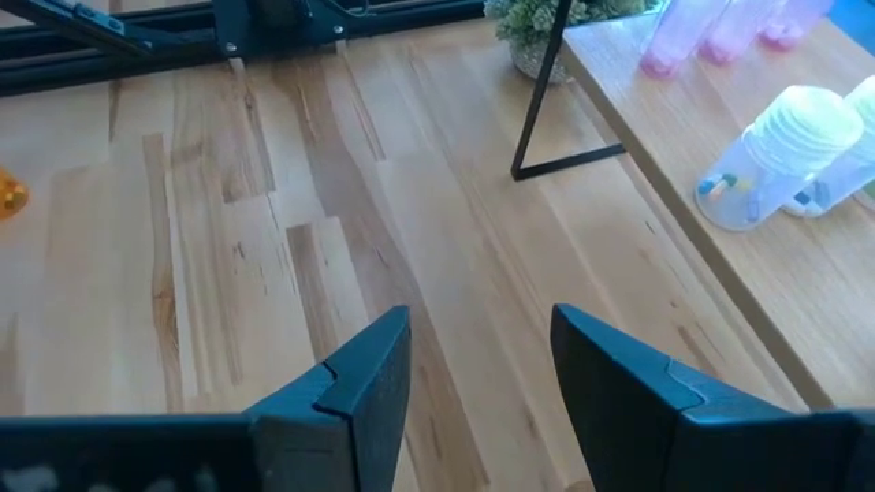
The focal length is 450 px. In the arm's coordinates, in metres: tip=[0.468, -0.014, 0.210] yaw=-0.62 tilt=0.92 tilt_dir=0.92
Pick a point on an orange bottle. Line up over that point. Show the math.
Orange bottle: at (14, 190)
Where the gripper would land: (447, 448)
Gap right in the picture ≈ -0.346 m
Gap up in the picture ≈ 0.178 m
Picture right, in the arm's axes = (cos(yaw), sin(yaw)) = (cos(-0.62), sin(-0.62)) = (0.814, -0.581)
Picture up, in the arm's axes = (-sin(yaw), cos(yaw)) = (0.581, 0.814)
Move = gap right * picture right + gap up * picture up = -0.346 * (0.814, -0.581) + 0.178 * (0.581, 0.814) = (-0.178, 0.346) m
Goal = tip + move = (0.468, -0.014) + (-0.178, 0.346) = (0.290, 0.332) m
Distance to move = sqrt((-0.178)^2 + 0.346^2) = 0.389 m
Lined up to begin with (within 0.02 m)? 0.389 >= 0.02, so no
